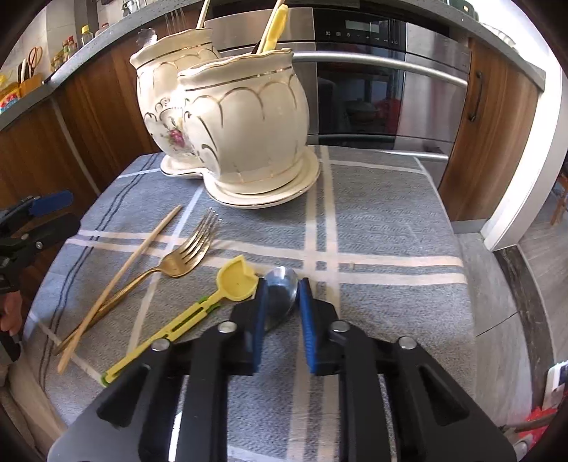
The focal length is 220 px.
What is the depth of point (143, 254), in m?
0.159
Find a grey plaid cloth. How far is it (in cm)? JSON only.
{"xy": [369, 235], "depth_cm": 15.1}
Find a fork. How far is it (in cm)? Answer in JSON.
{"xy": [186, 257], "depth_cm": 15.2}
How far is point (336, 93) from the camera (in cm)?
36.7
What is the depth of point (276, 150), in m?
0.132
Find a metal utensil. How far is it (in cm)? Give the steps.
Position in the image: (280, 279)
Opposite edges: (281, 266), (281, 322)
Apparent span = 322 − 266 = 56 px
Physical span ≈ 3.3 cm
Depth = focal length × physical span ÷ apparent span = 220 × 3.3 ÷ 56 = 13.0 cm
